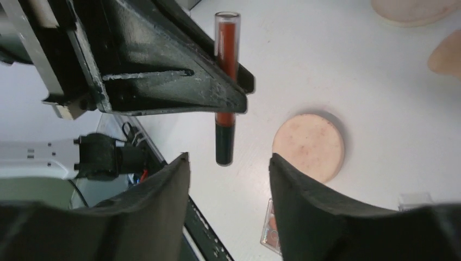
Prompt: Answer true or false: in the wrist camera view, the gripper is to the left of the round powder disc at <307, 144>.
Response: true

Prompt: If a horizontal line sweeps down the photo from its top edge, which would it touch first, the slim red tube at <226, 19> or the round powder disc at <307, 144>?
Response: the slim red tube

Prompt: Which half of the photo, left or right, would you crop off to get rid of the round powder disc at <307, 144>?
Response: right

